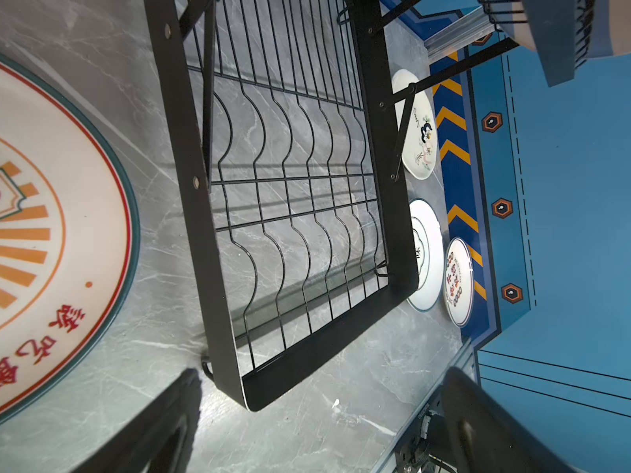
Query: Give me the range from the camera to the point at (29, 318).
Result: 166 mm
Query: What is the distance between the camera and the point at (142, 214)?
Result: 213 mm
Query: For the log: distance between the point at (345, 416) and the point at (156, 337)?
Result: 266 mm
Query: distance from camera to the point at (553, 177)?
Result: 557 mm
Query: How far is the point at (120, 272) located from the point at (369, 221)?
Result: 323 mm
